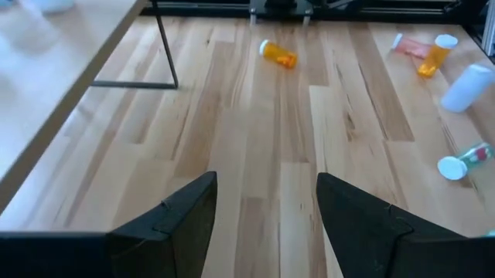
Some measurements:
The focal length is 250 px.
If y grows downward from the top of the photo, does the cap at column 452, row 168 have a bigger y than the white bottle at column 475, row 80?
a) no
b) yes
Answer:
b
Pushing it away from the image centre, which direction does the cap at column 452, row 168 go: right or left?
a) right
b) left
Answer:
a
